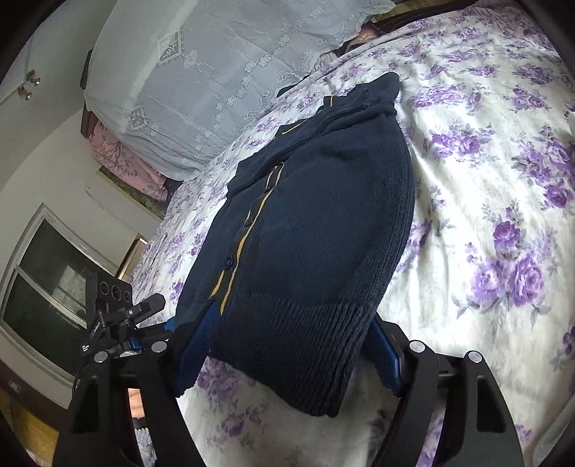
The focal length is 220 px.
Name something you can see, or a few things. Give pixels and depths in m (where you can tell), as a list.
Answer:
- pale lace-covered pillow (215, 72)
- hem (295, 341): 0.114 m

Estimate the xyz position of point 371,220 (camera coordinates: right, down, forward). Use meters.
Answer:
(0.052, -0.015, 0.133)

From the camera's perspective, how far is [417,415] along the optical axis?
1.61 inches

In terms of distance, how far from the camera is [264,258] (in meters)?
0.170

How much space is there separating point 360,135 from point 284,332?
7.50 inches

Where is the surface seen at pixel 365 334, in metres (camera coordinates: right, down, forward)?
(0.035, 0.042, 0.093)

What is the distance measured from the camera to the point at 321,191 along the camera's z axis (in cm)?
18.8

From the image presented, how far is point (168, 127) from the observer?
2.850 ft

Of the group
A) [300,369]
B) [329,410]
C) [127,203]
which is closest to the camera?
[329,410]

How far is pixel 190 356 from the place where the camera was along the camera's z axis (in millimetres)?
76

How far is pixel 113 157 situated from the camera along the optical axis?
4.097 ft

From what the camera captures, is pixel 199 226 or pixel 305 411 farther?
pixel 199 226

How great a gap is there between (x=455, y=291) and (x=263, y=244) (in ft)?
0.471

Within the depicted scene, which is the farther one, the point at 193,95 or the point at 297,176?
the point at 193,95

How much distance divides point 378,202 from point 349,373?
106 mm

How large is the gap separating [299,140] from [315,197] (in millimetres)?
145

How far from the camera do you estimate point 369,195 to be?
0.147m

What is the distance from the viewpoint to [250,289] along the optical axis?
16.9cm
